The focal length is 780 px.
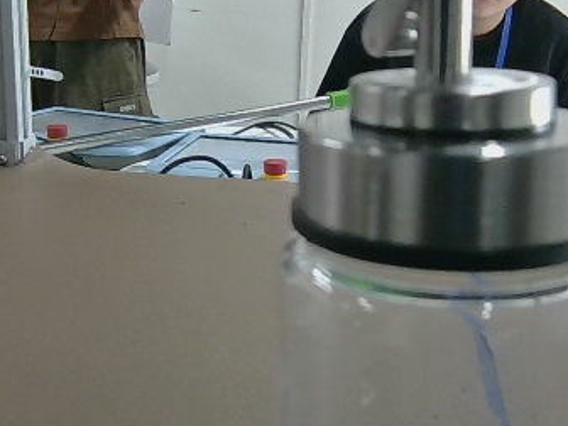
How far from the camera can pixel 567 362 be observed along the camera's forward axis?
0.166m

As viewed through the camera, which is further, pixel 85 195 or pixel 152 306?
pixel 85 195

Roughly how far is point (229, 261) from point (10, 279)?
134mm

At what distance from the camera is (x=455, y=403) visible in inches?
6.54

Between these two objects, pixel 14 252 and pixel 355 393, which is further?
pixel 14 252

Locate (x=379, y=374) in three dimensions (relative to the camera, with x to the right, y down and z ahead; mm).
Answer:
(21, 35, 170)

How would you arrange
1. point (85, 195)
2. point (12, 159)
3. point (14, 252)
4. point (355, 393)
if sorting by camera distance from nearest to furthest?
point (355, 393), point (14, 252), point (85, 195), point (12, 159)

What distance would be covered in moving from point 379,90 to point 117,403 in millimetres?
239

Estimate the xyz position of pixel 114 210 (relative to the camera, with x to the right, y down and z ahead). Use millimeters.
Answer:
(-130, -2, 603)

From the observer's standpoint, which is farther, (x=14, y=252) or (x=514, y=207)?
(x=14, y=252)

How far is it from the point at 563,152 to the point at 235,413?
0.763 feet

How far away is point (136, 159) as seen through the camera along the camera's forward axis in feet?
3.467

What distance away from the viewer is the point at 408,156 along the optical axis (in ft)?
0.500

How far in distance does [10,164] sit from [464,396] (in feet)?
1.948

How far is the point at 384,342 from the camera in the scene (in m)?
0.167

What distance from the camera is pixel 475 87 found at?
0.157m

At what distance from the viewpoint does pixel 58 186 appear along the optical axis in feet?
2.136

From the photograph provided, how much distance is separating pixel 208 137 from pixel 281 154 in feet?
0.442

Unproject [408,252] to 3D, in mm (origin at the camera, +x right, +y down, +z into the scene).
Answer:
(25, 8, 157)

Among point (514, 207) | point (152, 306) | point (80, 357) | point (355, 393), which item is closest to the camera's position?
point (514, 207)

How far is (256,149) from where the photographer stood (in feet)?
3.608

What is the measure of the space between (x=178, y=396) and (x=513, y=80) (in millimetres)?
246

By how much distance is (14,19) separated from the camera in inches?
25.48
